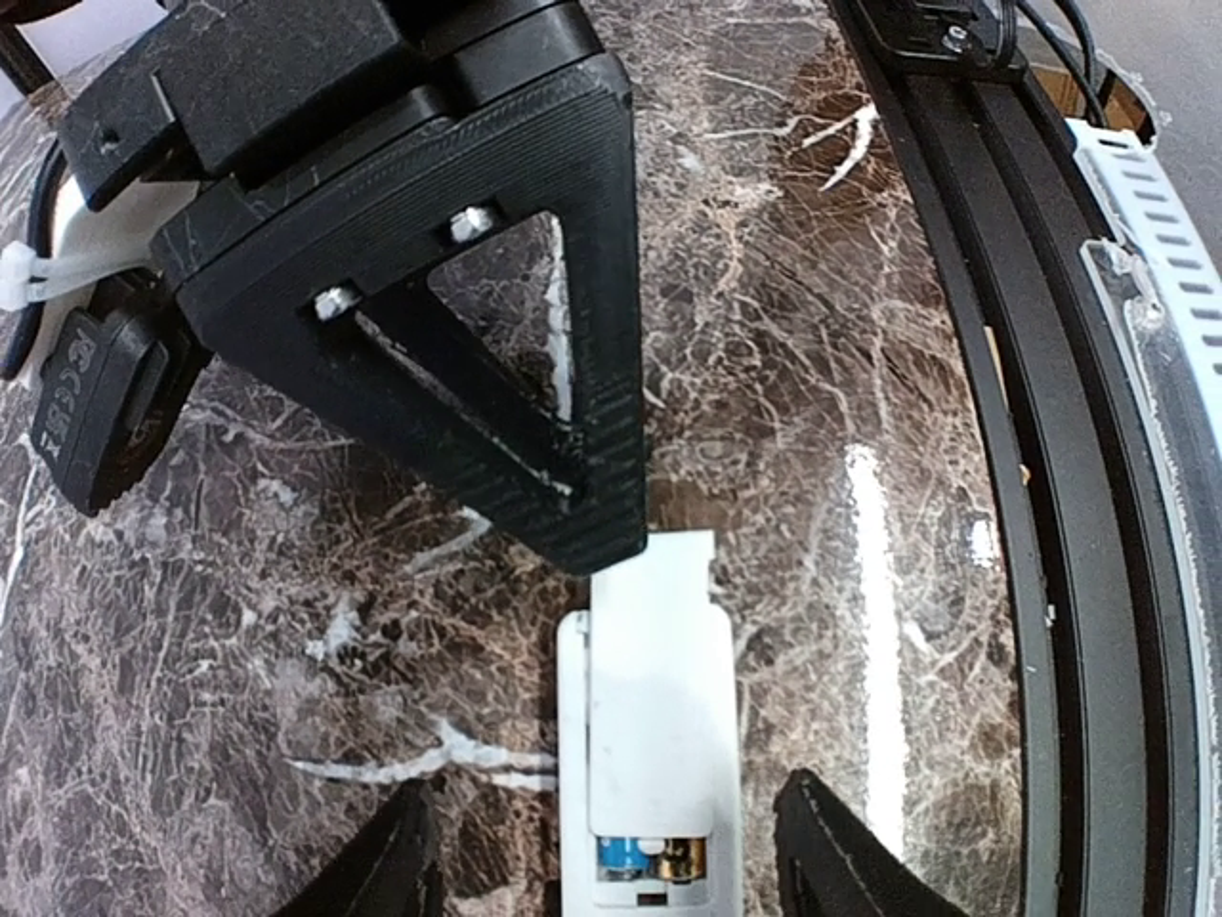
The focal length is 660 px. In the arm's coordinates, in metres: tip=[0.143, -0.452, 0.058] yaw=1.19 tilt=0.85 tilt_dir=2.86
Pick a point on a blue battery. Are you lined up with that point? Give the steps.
Blue battery: at (621, 854)
Going straight down, the gripper lands at: (623, 796)
Gap right in the picture ≈ -0.001 m
Gap up in the picture ≈ -0.012 m
Picture right, in the arm's axes = (cos(yaw), sin(yaw)) = (cos(1.19), sin(1.19)) = (0.372, 0.928)
Picture up, in the arm's axes = (-sin(yaw), cos(yaw)) = (-0.928, 0.372)
Move = gap right · picture right + gap up · picture up = -0.001 · (0.372, 0.928) + (-0.012) · (-0.928, 0.372) = (0.011, -0.005) m
Goal = tip + move = (0.143, -0.452) + (0.011, -0.005) = (0.154, -0.457) m
Length of the move = √(0.011² + (-0.005)²) = 0.012 m
Lined up (within 0.02 m)? 0.012 < 0.02, so yes
